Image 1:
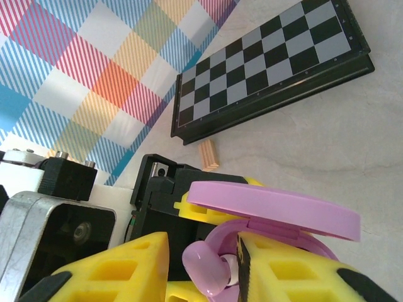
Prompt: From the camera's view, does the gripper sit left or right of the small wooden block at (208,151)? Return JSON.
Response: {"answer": "left"}

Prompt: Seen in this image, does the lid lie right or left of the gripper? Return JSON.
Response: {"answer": "right"}

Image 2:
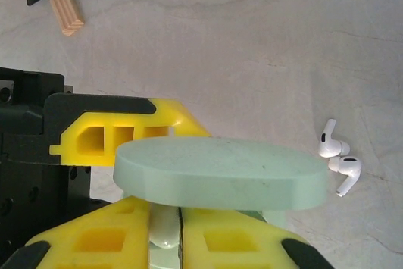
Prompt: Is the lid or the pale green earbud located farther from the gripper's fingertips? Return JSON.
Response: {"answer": "lid"}

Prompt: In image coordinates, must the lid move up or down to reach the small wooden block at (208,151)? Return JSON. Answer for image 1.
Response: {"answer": "up"}

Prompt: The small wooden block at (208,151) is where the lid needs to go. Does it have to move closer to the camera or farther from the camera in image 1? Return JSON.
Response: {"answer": "farther"}

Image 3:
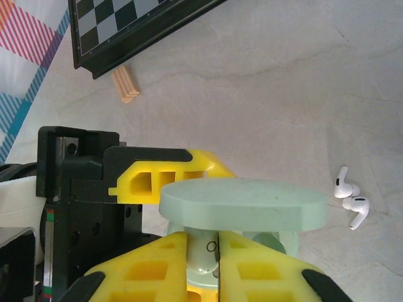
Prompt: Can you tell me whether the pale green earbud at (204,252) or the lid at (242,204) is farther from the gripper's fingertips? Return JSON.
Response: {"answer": "lid"}

